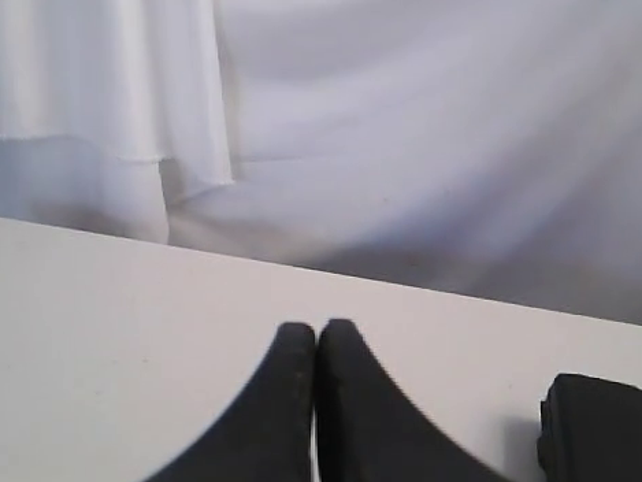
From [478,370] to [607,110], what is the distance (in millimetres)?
365

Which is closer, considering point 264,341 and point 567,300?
point 264,341

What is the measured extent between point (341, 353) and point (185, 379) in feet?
1.631

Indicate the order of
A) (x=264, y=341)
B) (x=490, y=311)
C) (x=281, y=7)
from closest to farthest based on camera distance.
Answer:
(x=264, y=341) < (x=490, y=311) < (x=281, y=7)

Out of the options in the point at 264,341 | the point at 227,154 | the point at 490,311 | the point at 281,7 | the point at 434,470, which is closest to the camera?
the point at 434,470

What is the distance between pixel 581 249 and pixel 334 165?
33.2cm

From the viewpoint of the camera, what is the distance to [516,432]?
1.813 feet

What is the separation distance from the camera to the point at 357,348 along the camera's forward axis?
105mm

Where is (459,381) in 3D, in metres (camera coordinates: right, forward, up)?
(0.121, 0.599, -0.123)

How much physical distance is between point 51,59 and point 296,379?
0.787 meters

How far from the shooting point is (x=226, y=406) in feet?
1.813

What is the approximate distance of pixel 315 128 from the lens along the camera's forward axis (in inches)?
32.93

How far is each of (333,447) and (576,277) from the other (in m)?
0.865

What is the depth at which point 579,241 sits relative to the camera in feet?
2.833

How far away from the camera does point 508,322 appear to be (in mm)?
684

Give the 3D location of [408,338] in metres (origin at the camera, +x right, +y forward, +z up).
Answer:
(0.083, 0.646, -0.093)

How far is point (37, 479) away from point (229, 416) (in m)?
0.458

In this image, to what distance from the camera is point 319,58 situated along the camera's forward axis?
0.798 metres

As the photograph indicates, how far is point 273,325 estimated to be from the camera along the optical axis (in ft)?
2.130

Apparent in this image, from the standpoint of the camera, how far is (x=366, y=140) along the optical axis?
83.2cm

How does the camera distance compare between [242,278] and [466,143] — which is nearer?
[242,278]

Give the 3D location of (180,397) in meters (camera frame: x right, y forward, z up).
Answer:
(-0.115, 0.556, -0.128)

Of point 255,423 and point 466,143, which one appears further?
point 466,143
